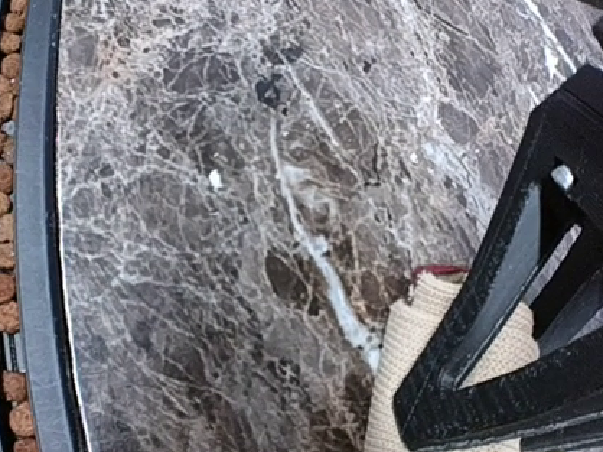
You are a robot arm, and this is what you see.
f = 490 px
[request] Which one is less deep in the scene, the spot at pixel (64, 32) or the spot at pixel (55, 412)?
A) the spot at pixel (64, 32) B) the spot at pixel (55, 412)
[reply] B) the spot at pixel (55, 412)
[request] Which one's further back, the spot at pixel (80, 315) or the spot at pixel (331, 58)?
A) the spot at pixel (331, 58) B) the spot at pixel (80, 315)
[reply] A) the spot at pixel (331, 58)
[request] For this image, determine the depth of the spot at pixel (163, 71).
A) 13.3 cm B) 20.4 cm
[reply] A) 13.3 cm
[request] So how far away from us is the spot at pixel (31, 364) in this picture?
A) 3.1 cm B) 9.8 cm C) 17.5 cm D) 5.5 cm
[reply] B) 9.8 cm
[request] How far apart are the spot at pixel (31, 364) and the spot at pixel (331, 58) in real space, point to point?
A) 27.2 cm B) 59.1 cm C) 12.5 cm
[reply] C) 12.5 cm
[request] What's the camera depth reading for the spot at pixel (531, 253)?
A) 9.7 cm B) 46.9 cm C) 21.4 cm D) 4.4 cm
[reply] A) 9.7 cm
